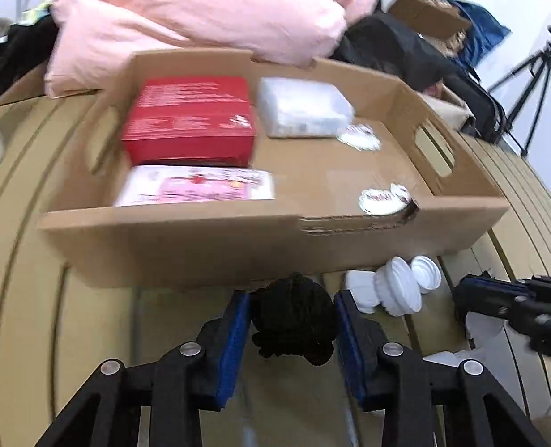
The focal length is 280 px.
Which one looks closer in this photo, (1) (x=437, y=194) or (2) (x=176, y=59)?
(2) (x=176, y=59)

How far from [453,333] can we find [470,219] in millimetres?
90

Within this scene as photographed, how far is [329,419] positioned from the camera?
0.125m

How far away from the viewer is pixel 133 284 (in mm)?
150

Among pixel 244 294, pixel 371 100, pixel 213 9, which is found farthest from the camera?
pixel 371 100

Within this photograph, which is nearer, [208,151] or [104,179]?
[104,179]

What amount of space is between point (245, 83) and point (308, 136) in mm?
83

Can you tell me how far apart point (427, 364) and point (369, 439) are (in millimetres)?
98

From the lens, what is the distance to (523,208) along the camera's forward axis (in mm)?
320

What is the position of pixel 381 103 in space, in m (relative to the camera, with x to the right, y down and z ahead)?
(0.135, -0.155, 0.313)

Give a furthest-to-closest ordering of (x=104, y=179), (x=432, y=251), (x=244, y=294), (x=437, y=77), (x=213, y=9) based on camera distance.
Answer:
1. (x=437, y=77)
2. (x=213, y=9)
3. (x=432, y=251)
4. (x=104, y=179)
5. (x=244, y=294)

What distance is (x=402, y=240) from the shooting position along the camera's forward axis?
0.167m

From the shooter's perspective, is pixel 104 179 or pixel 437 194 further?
pixel 437 194

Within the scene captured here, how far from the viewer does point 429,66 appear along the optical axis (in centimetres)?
34.9

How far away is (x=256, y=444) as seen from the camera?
0.111 m

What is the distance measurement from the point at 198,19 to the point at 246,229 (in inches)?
10.06

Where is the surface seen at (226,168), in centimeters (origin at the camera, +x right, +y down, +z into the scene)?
(-3.7, -4.1, 20.2)

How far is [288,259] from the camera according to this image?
15.6 cm

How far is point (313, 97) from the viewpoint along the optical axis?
250 millimetres

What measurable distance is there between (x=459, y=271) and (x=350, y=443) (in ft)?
0.584

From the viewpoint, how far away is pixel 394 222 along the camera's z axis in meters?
0.150

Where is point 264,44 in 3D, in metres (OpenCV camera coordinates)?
(-0.015, -0.210, 0.273)

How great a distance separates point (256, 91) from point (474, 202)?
22.9 centimetres
